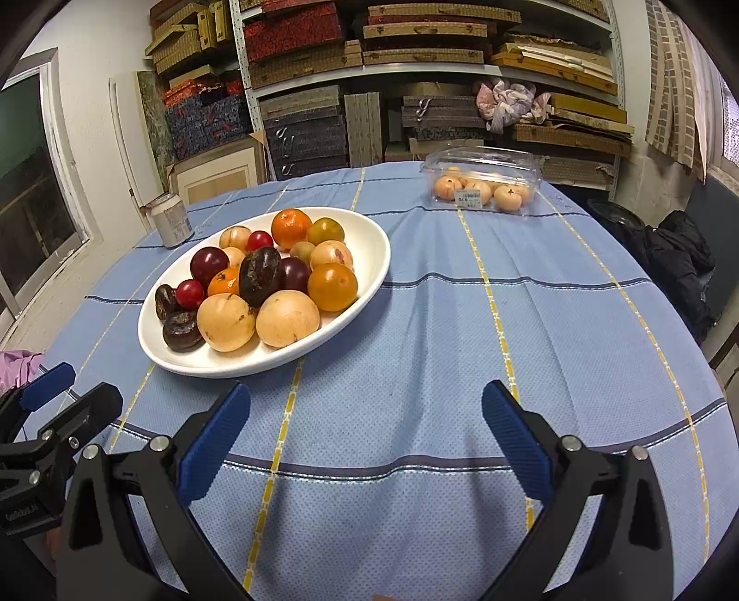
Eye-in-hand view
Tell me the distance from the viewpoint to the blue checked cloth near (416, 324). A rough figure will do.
0.22 m

